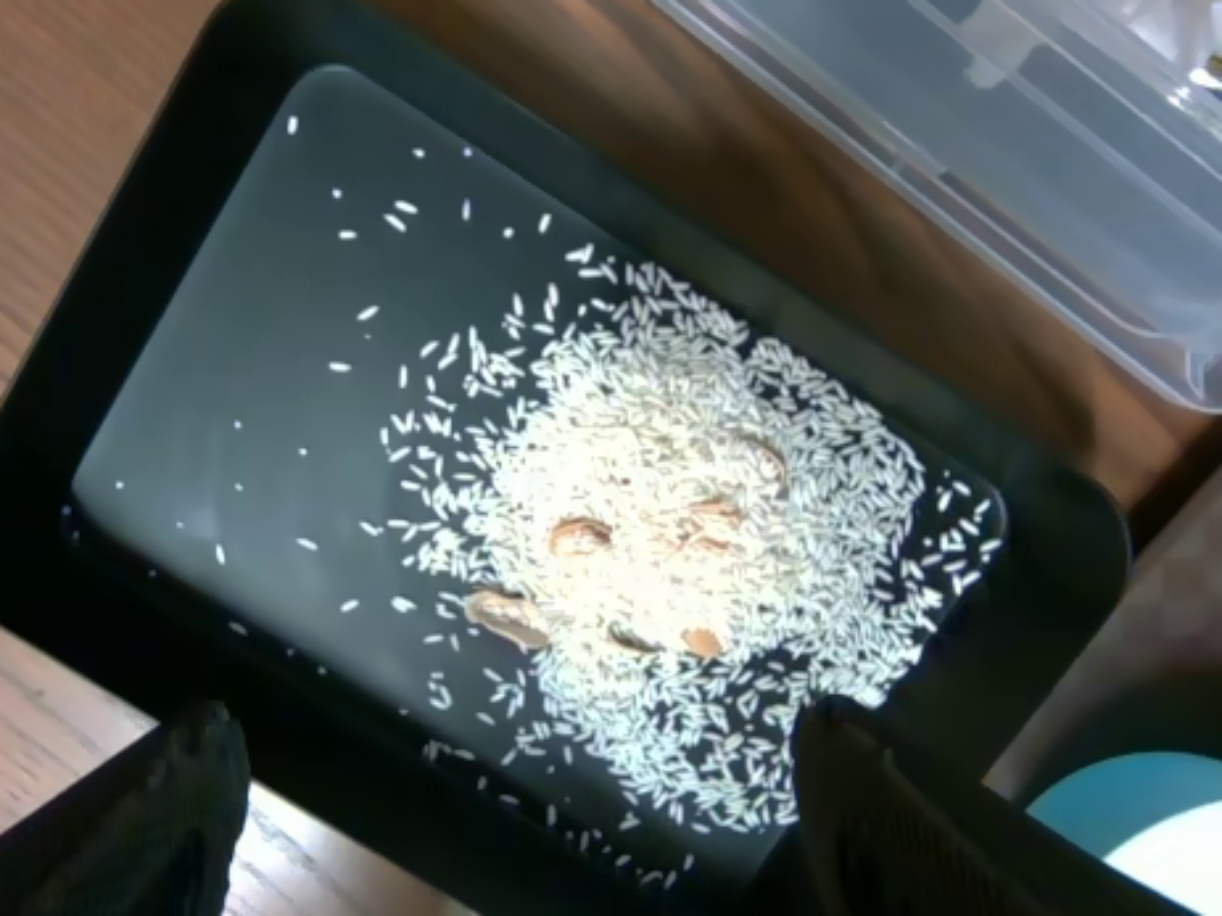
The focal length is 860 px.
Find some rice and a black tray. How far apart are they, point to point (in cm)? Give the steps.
Rice: pixel (687, 537), depth: about 24.5 cm
Black tray: pixel (135, 362), depth: about 25.5 cm
Difference in the image plane: about 17.0 cm
Depth difference = 25.5 - 24.5 = 1.0 cm
Total distance = sqrt(difference in the image plane^2 + depth difference^2) = sqrt(17.0^2 + 1.0^2) = 17.0 cm
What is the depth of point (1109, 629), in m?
0.26
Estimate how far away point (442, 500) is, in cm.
25.8
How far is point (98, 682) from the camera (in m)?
0.23
